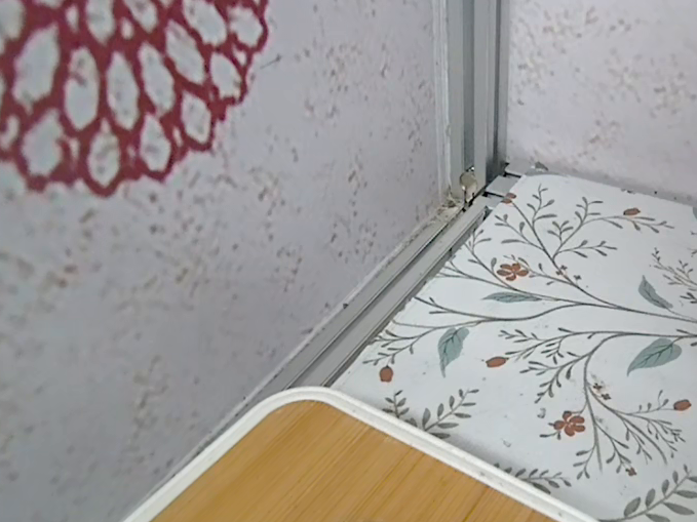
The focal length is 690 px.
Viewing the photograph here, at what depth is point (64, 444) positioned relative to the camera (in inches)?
11.65

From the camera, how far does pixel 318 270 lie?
15.55 inches

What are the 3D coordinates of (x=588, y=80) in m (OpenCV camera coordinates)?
(0.151, -0.106, 0.430)

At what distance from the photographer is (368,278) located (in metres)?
0.427

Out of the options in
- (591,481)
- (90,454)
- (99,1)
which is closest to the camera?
(591,481)

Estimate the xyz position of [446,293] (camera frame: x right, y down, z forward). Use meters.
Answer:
(0.050, 0.016, 0.352)

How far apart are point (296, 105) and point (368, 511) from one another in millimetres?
223

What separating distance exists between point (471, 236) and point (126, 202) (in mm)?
181

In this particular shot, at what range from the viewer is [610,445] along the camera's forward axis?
25.6 centimetres

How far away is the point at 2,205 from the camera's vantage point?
26.4cm

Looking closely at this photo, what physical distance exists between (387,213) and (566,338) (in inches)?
6.16

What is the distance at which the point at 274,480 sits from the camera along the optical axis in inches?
7.90

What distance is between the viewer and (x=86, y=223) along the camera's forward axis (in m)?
0.289

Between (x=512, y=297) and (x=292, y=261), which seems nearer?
(x=512, y=297)

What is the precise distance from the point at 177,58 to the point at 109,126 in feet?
0.127

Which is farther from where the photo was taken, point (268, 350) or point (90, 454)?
point (268, 350)

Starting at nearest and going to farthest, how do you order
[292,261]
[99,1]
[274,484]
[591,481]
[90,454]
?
[274,484] → [591,481] → [99,1] → [90,454] → [292,261]

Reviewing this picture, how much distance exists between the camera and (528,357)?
12.03 inches

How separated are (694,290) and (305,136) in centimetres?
20.9

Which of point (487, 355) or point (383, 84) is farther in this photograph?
point (383, 84)

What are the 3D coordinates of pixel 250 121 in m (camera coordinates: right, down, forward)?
(-0.039, -0.056, 0.343)

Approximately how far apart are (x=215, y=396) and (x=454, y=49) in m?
0.247

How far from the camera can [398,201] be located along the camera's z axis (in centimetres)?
44.1
